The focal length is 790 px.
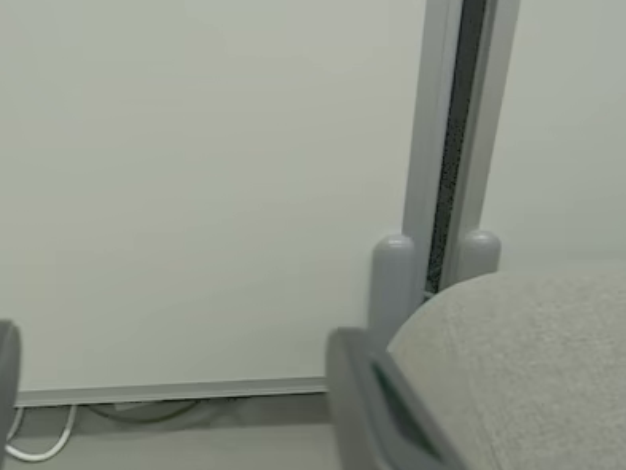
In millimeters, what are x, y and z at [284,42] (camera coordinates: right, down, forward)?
(-26, -160, 671)

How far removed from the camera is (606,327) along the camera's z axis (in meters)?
0.422

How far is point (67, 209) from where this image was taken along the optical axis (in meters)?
0.700

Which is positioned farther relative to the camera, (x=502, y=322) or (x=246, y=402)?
(x=246, y=402)

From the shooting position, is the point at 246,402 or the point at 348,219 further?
the point at 246,402

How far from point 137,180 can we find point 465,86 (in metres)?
0.301

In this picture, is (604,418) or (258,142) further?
(258,142)

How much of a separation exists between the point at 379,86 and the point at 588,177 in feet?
0.732

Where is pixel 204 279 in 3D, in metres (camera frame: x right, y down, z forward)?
(-0.106, 0.043, 0.759)

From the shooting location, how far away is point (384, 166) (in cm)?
73.9

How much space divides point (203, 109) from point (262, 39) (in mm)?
76

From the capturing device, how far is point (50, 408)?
2.880 feet

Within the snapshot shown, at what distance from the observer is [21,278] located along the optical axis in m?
0.723

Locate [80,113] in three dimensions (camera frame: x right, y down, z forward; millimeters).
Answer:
(-201, -106, 664)

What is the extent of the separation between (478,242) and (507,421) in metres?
0.427

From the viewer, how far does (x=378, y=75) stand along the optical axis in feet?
2.295

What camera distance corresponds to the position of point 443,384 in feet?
1.390

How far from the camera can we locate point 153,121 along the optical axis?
680 mm

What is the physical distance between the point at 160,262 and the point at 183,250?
26 mm

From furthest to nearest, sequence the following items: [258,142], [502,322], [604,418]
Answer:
[258,142] → [502,322] → [604,418]

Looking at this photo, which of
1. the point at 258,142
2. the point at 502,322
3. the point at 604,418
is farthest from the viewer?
the point at 258,142

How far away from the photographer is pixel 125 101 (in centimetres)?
66.6

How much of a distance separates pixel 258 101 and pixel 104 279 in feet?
0.743
